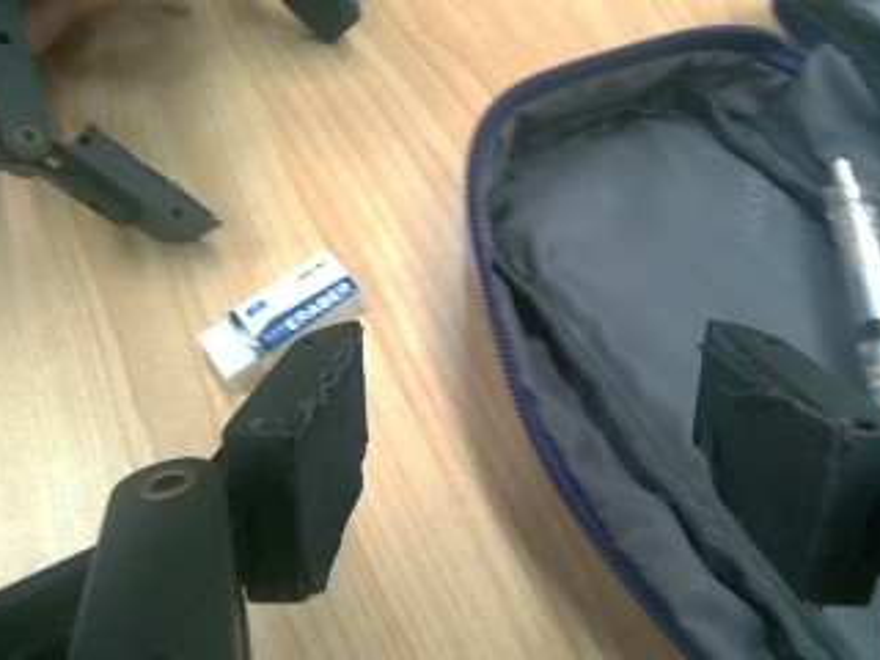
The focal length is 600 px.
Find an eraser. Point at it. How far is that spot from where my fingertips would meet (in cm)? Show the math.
Where the fingertips would meet: at (527, 364), depth ≈ 11.2 cm
Eraser: at (281, 320), depth ≈ 16.2 cm
Forward = object depth − fingertip depth = 16.2 − 11.2 = 5.0 cm
Right of the fingertips ≈ -6.3 cm
Down from the fingertips ≈ -0.9 cm
Straight-line distance = √(forward² + right² + down²) = √(5.0² + (-6.3)² + (-0.9)²) = 8.1 cm
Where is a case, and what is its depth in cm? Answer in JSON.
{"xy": [614, 218], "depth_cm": 17.6}
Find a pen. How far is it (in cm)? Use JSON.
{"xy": [878, 301], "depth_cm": 15.3}
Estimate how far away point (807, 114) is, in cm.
18.3
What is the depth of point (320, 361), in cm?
8.5
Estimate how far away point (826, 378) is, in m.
0.078
